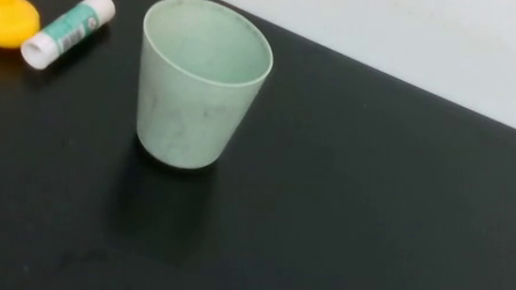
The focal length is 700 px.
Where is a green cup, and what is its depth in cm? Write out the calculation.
Pixel: (208, 62)
Opposite edges: (198, 167), (211, 1)
Apparent size = √((211 - 198)² + (167 - 1)²) = 167 px
Real size ≈ 10.5 cm
Depth = focal length · real size / apparent size = 700 · 10.5 / 167 = 44.0 cm
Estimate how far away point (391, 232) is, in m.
0.500
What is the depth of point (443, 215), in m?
0.534
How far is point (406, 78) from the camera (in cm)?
63.5
